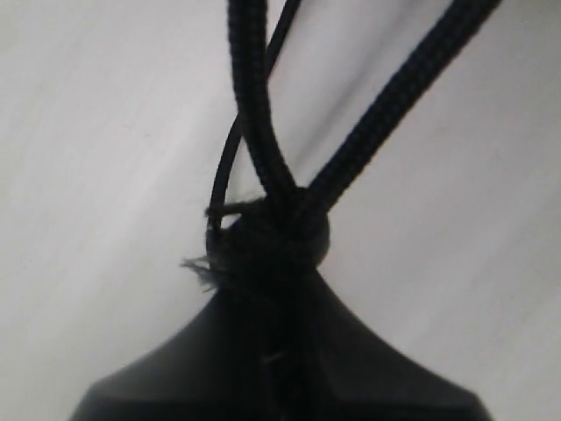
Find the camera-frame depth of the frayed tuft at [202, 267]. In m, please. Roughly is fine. Estimated at 0.26 meters.
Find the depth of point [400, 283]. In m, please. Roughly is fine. Estimated at 0.26 meters.
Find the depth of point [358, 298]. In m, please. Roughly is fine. Estimated at 0.26 meters.
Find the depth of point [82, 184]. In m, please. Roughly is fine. Estimated at 0.26 meters.
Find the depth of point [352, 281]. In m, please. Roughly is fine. Estimated at 0.26 meters.
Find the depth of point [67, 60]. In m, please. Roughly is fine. Estimated at 0.24 meters.
